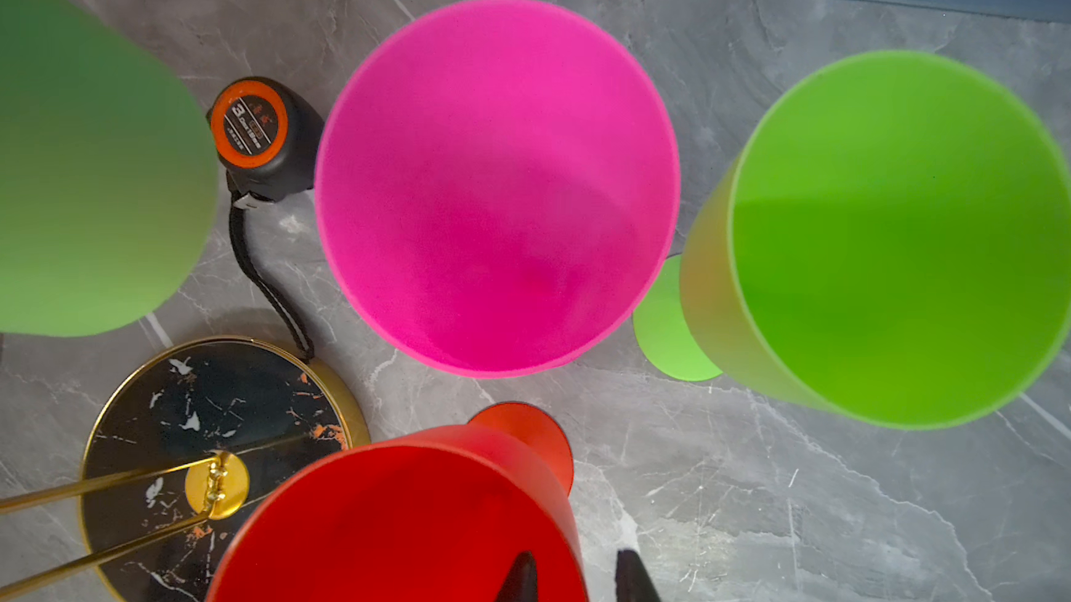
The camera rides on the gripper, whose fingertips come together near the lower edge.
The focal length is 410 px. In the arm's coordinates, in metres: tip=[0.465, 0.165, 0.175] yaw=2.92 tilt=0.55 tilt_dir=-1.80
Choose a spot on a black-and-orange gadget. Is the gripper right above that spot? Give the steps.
Black-and-orange gadget: at (265, 125)
Spot straight below the gripper: (581, 575)
Offset right in the image ≈ -0.175 m
Offset up in the image ≈ 0.170 m
Image right, in the arm's axes = (cos(yaw), sin(yaw)) = (cos(2.92), sin(2.92)) = (-0.976, 0.220)
Image up, in the arm's axes = (-sin(yaw), cos(yaw)) = (-0.220, -0.976)
Move = offset right × image right + offset up × image up = -0.175 × (-0.976, 0.220) + 0.170 × (-0.220, -0.976) = (0.133, -0.204) m
New position = tip + move = (0.465, 0.165) + (0.133, -0.204) = (0.598, -0.039) m
Length of the move = √(0.133² + (-0.204)²) = 0.244 m
Lined up (within 0.02 m)? 0.244 ≥ 0.02, so no
